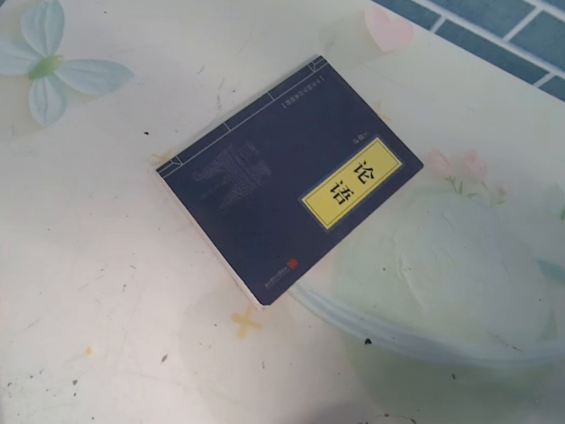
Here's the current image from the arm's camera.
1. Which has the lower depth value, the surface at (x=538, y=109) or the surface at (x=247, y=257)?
surface at (x=247, y=257)
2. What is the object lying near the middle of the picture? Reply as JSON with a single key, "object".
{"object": "book"}
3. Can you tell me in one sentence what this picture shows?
A dark blue book with a yellow title panel bearing Chinese characters lies on a pale surface decorated with flowers and a butterfly-like shape.
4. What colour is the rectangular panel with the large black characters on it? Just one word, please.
Yellow
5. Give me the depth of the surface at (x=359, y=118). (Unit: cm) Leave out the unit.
33.1
